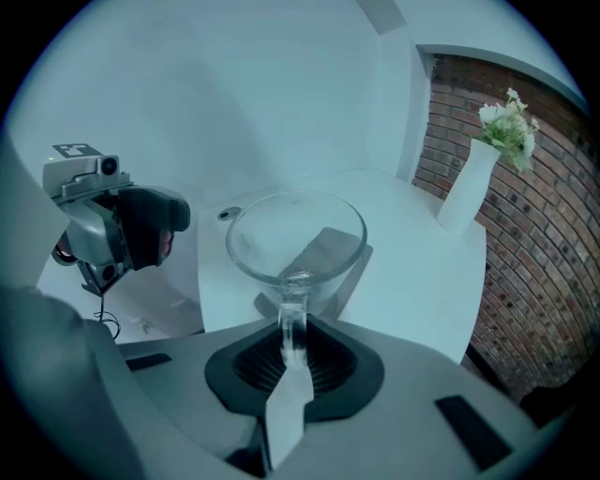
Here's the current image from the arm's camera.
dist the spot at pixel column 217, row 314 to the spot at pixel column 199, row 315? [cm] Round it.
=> roughly 63 cm
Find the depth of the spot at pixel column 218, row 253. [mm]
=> Roughly 233 mm.
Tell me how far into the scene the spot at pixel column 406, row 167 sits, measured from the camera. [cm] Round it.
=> I'd say 53 cm.
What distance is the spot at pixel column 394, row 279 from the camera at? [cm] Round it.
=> 20 cm or so.
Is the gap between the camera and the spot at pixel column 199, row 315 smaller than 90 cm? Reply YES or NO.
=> YES
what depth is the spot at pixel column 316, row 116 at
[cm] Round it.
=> The depth is 37 cm.
